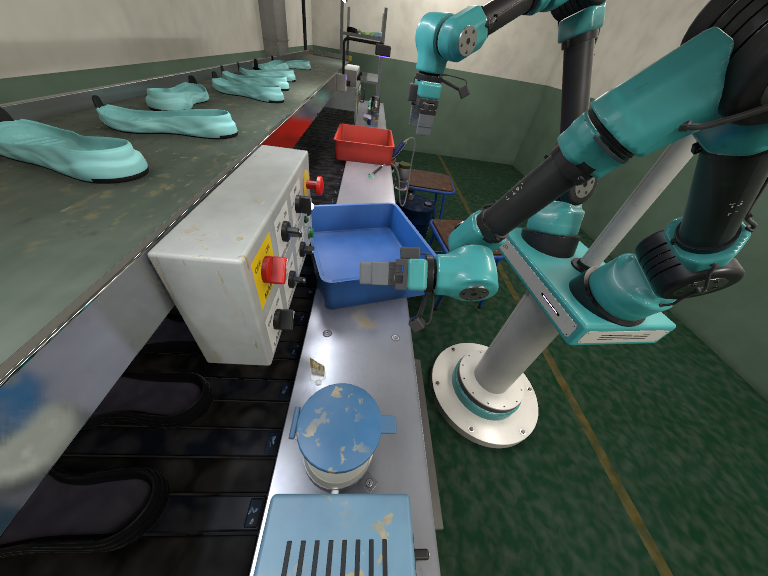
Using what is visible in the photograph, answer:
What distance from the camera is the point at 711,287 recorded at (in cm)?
54.8

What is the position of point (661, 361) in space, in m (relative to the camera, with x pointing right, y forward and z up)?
(1.780, 1.734, -0.472)

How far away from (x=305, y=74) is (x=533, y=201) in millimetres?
1701

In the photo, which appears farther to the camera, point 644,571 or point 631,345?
point 631,345

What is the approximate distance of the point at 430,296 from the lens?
74.66 inches

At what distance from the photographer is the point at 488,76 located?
3.788 meters

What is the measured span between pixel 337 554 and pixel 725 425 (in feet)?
7.452

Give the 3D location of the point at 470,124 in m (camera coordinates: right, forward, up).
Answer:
(1.339, 4.184, 2.531)

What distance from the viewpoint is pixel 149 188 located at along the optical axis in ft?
1.288

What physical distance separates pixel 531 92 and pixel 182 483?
530.9cm

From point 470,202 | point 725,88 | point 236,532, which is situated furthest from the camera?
point 470,202

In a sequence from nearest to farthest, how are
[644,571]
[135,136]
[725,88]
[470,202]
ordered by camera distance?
[725,88], [135,136], [644,571], [470,202]

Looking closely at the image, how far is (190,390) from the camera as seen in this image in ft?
1.638

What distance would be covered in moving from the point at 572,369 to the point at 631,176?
2173 millimetres

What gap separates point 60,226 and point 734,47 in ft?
2.276

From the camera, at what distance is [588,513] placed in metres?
1.078

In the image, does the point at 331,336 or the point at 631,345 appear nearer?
the point at 331,336

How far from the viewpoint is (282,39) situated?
6.711ft

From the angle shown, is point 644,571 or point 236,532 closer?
point 236,532

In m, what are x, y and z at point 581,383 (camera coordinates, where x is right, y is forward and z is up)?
(1.117, 1.529, -0.540)

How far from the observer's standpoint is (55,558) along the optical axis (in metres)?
0.345

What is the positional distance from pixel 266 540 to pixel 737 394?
263.8 cm

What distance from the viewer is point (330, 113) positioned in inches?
93.76
